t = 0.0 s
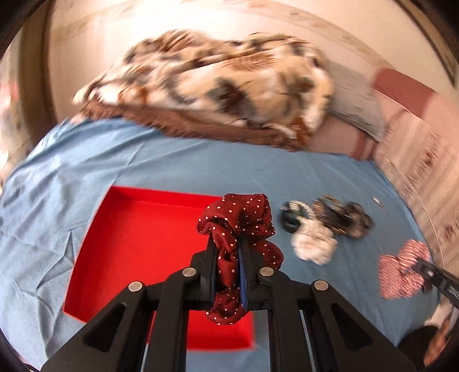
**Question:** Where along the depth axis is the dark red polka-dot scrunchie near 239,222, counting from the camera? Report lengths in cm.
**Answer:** 10.8 centimetres

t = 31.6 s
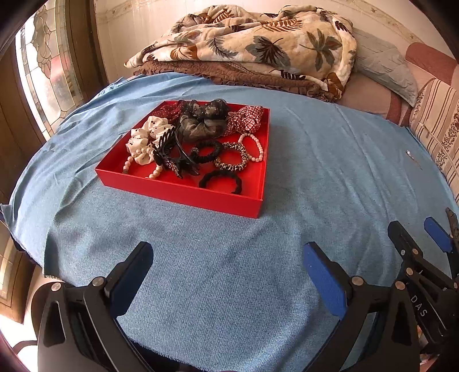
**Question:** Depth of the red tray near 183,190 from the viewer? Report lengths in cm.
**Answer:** 18.9 centimetres

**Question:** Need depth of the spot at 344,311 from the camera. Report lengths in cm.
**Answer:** 5.0 centimetres

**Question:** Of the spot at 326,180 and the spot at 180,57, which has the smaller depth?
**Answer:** the spot at 326,180

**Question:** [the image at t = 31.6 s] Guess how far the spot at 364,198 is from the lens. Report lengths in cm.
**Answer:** 22.2 centimetres

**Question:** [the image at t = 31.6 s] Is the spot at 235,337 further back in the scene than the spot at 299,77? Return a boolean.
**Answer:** false

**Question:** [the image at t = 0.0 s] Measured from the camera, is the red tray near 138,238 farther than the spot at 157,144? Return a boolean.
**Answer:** false

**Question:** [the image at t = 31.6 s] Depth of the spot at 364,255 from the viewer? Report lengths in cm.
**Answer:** 15.9 centimetres

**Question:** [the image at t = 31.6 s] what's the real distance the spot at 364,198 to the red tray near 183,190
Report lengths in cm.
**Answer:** 27.2 centimetres

